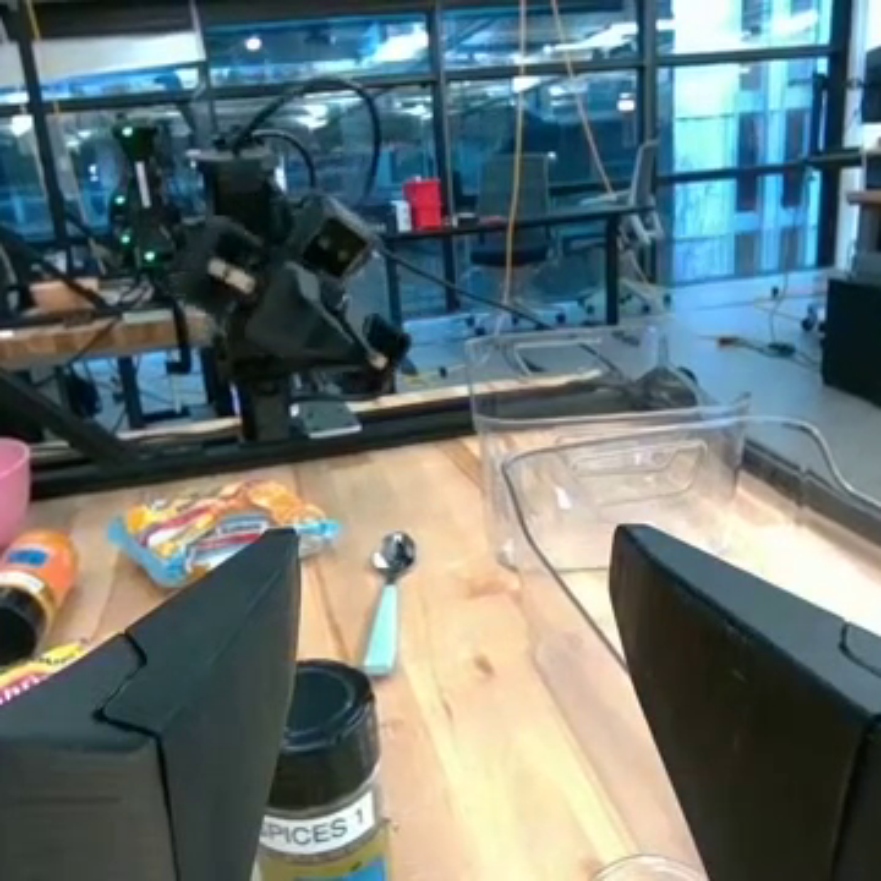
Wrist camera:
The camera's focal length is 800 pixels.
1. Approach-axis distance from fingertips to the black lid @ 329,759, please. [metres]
The black lid @ 329,759: 0.083 metres.
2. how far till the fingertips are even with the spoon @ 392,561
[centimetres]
Approx. 38.2 centimetres.
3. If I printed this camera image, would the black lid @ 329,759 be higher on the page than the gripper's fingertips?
No.
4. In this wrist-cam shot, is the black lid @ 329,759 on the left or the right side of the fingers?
Confirmed: left.
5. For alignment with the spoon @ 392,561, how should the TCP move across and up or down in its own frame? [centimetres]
In the tool frame, pointing the fingers straight at the spoon @ 392,561 calls for a shift of 1.5 centimetres to the left and 21.4 centimetres down.
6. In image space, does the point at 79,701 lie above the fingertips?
No.
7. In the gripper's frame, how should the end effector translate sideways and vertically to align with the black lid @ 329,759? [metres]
Go 0.030 metres to the left and 0.109 metres down.
